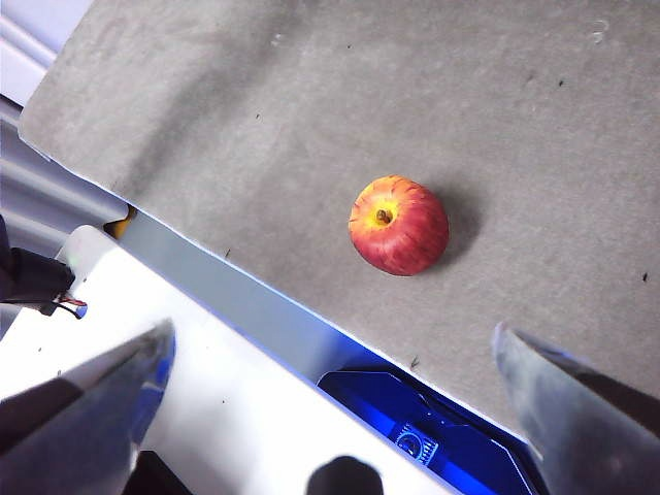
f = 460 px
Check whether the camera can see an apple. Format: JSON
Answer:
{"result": true}
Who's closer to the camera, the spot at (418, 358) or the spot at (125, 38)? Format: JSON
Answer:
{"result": "spot at (418, 358)"}
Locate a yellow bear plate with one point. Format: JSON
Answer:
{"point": null}
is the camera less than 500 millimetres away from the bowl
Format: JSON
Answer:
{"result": null}
